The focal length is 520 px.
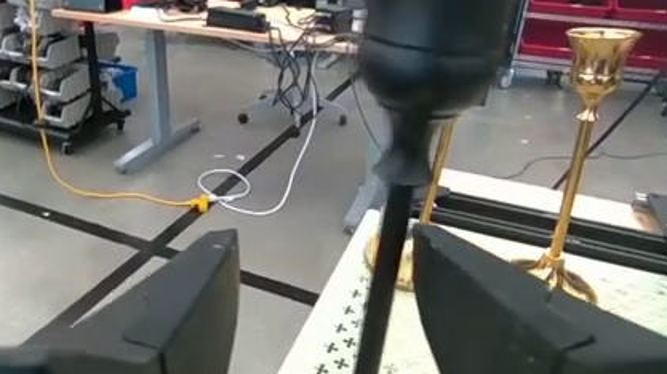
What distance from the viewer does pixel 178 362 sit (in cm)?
6.3

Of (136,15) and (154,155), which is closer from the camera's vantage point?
(136,15)

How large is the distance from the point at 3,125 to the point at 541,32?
3773 millimetres

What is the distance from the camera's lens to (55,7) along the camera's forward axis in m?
2.212

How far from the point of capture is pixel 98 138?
2.815m

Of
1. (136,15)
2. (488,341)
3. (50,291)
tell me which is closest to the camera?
(488,341)

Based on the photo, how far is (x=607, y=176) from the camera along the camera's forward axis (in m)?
2.869

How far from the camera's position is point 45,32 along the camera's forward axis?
2.339 m

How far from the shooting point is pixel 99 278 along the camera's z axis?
1.795m

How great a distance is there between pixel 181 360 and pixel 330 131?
3.089m

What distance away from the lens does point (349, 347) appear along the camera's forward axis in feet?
0.901

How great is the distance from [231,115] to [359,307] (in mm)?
3085

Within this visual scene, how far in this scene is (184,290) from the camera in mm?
74

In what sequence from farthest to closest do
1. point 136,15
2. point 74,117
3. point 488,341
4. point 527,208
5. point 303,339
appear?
1. point 74,117
2. point 136,15
3. point 527,208
4. point 303,339
5. point 488,341

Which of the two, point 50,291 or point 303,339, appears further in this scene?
point 50,291

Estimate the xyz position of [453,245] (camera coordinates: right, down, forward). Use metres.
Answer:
(0.021, 0.010, 0.095)

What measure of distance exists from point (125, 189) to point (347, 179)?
3.553 feet

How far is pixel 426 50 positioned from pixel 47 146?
282.1cm

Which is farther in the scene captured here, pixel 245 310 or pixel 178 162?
pixel 178 162

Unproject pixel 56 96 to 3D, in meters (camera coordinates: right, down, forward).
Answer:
(-1.387, -0.451, 2.446)

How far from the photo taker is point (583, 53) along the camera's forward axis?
0.883 feet

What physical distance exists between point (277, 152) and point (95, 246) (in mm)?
1161

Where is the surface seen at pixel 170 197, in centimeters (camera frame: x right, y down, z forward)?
(-75.3, 4.8, 232.9)
